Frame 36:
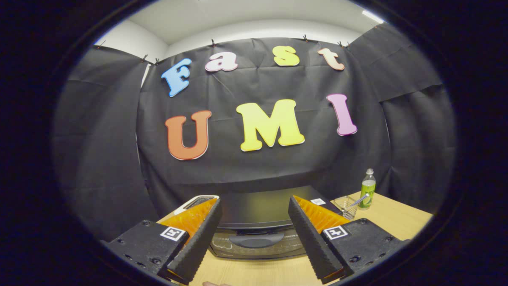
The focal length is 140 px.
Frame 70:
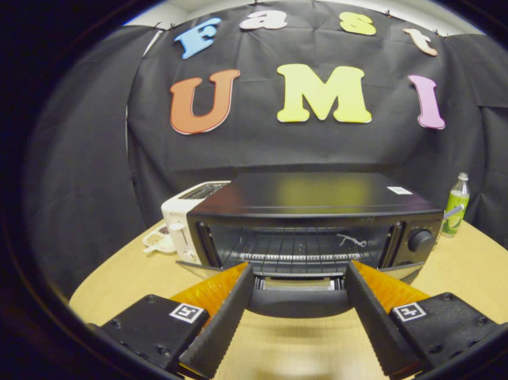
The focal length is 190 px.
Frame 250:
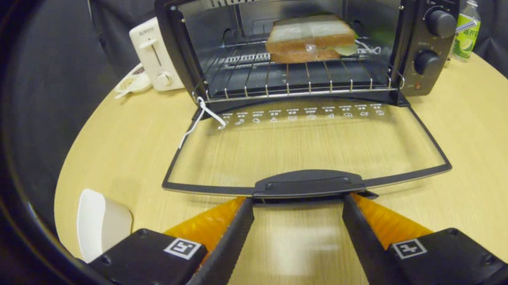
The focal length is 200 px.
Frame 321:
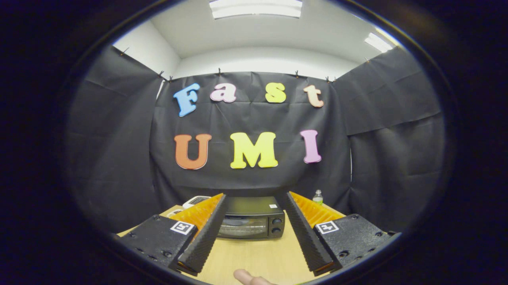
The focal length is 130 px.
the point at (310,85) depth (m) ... 1.150
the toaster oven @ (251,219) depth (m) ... 0.405
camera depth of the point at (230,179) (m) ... 0.835
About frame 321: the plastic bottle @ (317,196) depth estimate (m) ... 0.595
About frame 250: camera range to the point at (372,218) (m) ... 0.100
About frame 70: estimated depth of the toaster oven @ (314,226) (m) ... 0.178
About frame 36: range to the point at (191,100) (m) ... 0.771
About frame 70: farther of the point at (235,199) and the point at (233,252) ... point at (233,252)
